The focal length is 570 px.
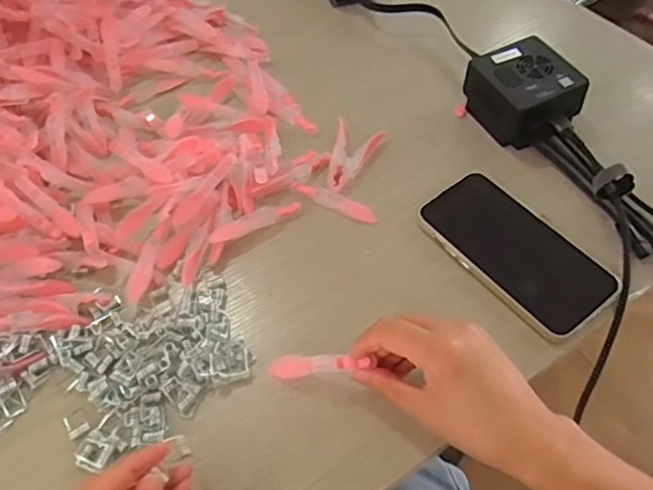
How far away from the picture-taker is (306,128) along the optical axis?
1.744 ft

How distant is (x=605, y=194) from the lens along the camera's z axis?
44.3 centimetres

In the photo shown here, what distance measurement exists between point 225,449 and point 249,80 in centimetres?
34.6

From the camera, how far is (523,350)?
0.397 meters

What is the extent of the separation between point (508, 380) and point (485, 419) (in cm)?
2.7

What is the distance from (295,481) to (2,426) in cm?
20.5

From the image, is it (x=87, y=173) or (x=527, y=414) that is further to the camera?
(x=87, y=173)

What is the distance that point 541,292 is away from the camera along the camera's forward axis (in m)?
0.402

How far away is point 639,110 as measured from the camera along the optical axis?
600 mm

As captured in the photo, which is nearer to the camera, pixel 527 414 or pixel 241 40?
pixel 527 414

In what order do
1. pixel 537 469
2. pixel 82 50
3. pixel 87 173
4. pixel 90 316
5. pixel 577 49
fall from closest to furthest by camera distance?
pixel 537 469, pixel 90 316, pixel 87 173, pixel 82 50, pixel 577 49

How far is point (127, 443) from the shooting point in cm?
36.9

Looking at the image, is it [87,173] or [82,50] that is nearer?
[87,173]

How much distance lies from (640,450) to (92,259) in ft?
3.578

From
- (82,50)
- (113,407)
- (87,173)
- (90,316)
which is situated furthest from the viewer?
(82,50)

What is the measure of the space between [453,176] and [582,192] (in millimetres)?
103

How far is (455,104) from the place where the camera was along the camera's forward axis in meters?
0.536

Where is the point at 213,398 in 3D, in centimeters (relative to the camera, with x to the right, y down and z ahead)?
(-7.7, 10.5, 38.7)

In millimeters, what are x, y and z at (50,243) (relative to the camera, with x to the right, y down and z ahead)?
(-221, -1, 455)

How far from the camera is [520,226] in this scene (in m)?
0.440

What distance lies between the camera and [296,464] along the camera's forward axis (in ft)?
1.187

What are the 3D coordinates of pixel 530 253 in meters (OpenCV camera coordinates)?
(0.152, 0.007, 0.424)

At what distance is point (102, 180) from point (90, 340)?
0.155 metres
